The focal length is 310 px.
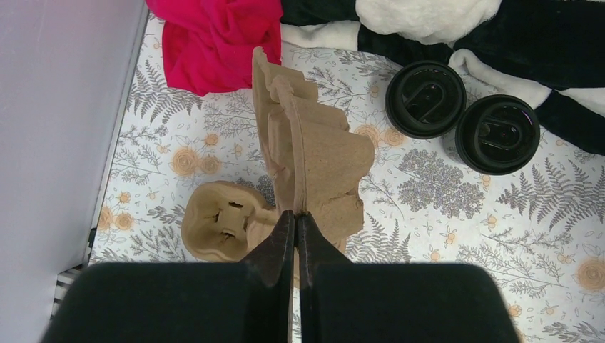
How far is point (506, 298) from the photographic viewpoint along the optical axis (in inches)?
17.09

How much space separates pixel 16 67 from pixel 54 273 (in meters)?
0.325

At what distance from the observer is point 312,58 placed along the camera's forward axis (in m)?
0.454

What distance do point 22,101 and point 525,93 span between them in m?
0.639

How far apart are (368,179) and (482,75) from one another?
206mm

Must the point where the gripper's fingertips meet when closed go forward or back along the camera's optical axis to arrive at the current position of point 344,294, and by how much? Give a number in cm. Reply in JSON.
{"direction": "back", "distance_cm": 11.7}

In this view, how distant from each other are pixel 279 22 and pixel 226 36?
7.7 centimetres

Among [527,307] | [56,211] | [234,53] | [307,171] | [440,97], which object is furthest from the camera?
[56,211]

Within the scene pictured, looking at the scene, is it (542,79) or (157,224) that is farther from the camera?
(157,224)

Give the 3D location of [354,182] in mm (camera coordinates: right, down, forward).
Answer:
(26, 4, 160)

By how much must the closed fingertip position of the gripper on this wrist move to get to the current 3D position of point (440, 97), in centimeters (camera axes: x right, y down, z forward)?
(15.3, -10.4, 18.7)

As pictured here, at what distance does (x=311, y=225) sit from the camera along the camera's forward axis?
121 mm

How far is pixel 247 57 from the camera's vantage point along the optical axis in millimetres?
395

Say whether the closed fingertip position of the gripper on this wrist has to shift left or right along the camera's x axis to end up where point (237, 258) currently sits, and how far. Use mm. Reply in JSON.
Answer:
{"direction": "left", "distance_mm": 83}

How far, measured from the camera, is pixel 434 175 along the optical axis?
0.440 metres

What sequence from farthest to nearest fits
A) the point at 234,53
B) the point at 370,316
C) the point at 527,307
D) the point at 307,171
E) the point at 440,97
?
1. the point at 527,307
2. the point at 234,53
3. the point at 440,97
4. the point at 307,171
5. the point at 370,316

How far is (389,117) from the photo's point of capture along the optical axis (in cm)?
35.5

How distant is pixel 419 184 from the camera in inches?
17.43

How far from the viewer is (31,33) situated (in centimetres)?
36.3

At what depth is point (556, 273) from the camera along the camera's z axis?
42.6 cm

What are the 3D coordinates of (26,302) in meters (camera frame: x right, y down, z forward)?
(-0.418, 0.192, 0.459)

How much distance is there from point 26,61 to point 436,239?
0.580 metres

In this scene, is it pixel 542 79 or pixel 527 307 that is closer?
pixel 542 79

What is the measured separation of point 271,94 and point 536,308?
19.49 inches

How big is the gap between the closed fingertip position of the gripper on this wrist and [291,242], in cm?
4.6

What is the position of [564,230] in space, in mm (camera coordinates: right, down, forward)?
(364, 78, 424)
